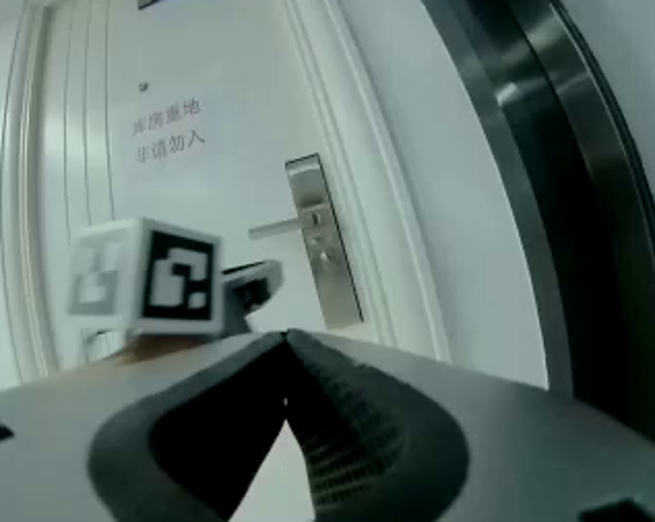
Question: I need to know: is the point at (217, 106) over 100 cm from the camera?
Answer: Nope

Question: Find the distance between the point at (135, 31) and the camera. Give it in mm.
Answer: About 613 mm

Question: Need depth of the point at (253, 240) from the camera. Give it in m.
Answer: About 0.607 m

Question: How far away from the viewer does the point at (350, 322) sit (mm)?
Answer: About 588 mm

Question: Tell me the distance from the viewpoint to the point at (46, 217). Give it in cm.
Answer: About 65.5 cm

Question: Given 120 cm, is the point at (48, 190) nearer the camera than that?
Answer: Yep

